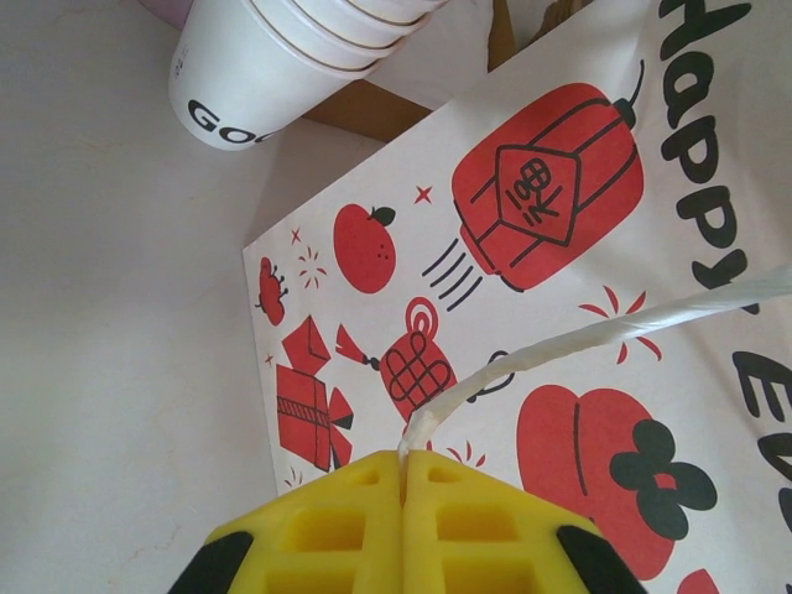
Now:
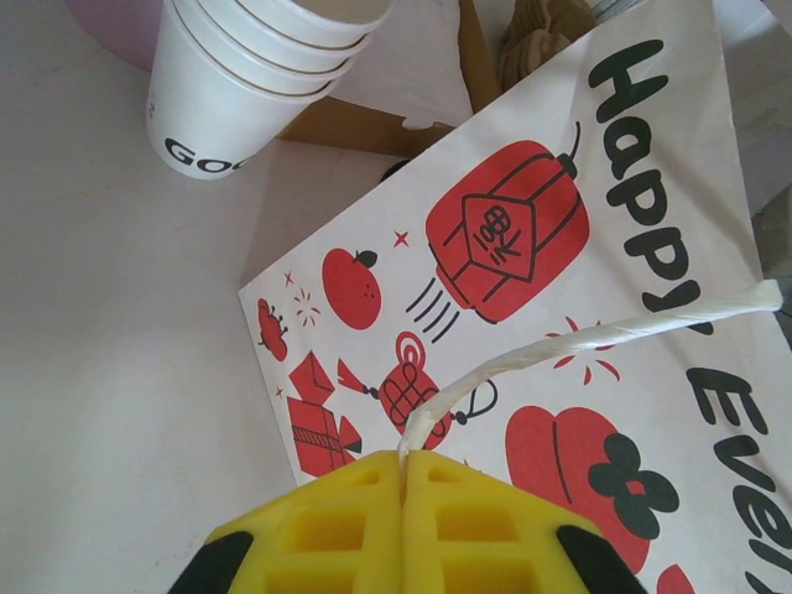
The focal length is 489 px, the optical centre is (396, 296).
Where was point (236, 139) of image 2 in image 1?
[267, 109]
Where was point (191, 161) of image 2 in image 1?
[213, 127]
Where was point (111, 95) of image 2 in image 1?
[134, 48]
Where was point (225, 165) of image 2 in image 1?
[249, 136]
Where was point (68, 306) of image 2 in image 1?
[67, 266]
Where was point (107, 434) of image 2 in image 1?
[95, 408]
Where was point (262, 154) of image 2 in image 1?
[284, 131]
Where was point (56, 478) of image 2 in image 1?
[35, 450]
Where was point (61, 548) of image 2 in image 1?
[33, 528]
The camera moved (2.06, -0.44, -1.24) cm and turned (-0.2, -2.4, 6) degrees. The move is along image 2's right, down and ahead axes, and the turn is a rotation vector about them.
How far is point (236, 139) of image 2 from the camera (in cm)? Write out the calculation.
Same point in image 1: (267, 109)
Lens distortion: small
Corrected for the turn = (267, 109) rotated by (0.2, 2.4, -6) degrees = (270, 122)
Shift in x = 270 - 236 = 34 px
Pixels from centre = 270 - 396 = -126 px
Depth = (focal length · move right - pixels from centre · move ahead) / shift = (489 · 2.06 - (-126) · (-1.24)) / 34 = (1007.34 - 156.24) / 34 = 851.1 / 34 = 25.0 cm
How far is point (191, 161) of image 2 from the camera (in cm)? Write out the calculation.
Same point in image 1: (213, 127)
Lens distortion: small
Corrected for the turn = (213, 127) rotated by (0.2, 2.4, -6) degrees = (219, 146)
Shift in x = 219 - 191 = 28 px
Pixels from centre = 219 - 396 = -177 px
Depth = (focal length · move right - pixels from centre · move ahead) / shift = (489 · 2.06 - (-177) · (-1.24)) / 28 = (1007.34 - 219.48) / 28 = 787.86 / 28 = 28.1 cm
